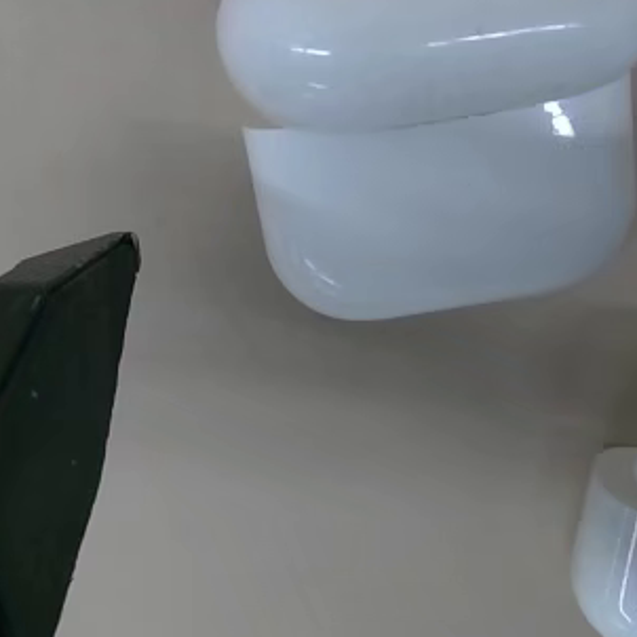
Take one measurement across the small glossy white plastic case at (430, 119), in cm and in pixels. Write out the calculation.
Actual size ≈ 4.7 cm
Edge pixels: (248, 148), (629, 88)
Apparent size = sqrt((629 - 248)^2 + (148 - 88)^2) = 386 px
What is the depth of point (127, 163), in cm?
11.0
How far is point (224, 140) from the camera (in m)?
0.11
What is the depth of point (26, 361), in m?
0.07
